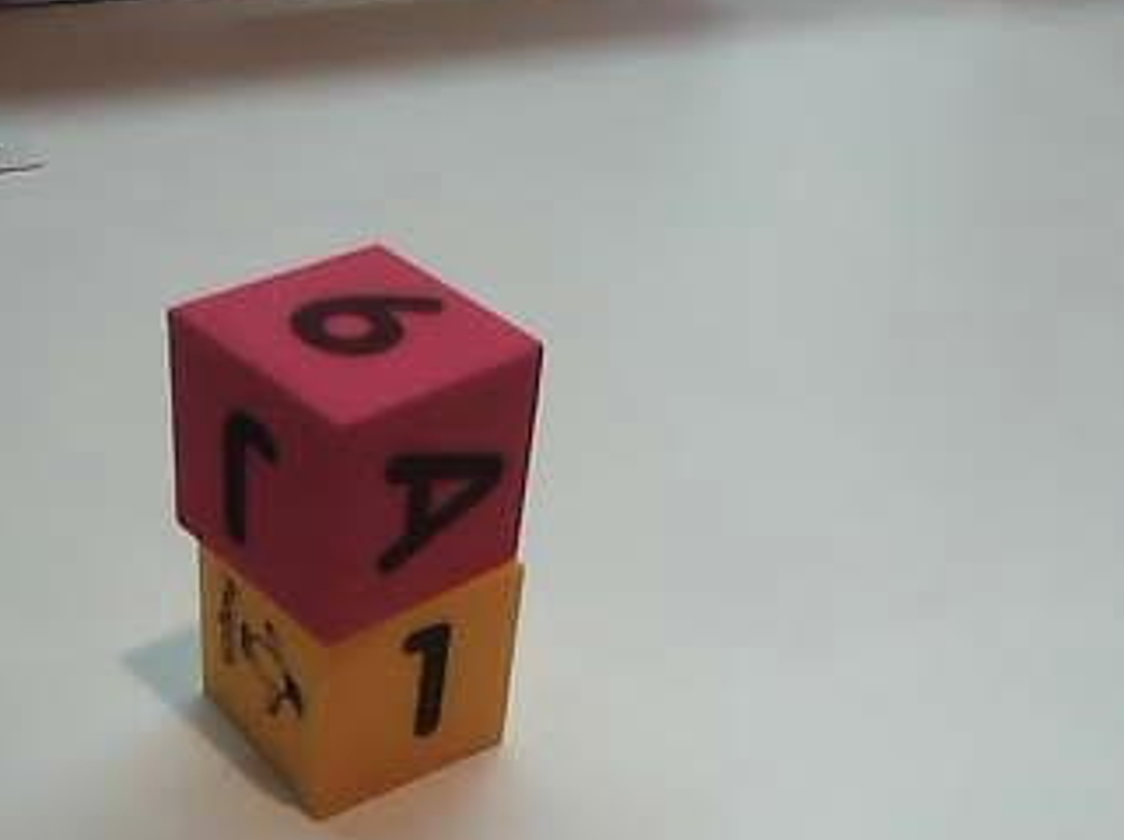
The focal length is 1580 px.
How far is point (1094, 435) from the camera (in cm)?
48.8
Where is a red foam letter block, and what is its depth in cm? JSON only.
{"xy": [351, 400], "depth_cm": 27.8}
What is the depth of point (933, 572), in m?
0.426
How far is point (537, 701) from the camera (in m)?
0.373
